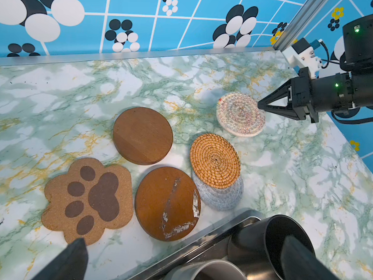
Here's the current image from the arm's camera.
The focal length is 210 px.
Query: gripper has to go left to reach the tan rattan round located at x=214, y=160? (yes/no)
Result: No
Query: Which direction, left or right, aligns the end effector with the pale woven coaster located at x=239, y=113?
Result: right
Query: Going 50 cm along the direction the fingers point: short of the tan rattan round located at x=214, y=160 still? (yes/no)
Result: No
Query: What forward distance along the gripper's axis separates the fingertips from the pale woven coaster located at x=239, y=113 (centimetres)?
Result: 34.1
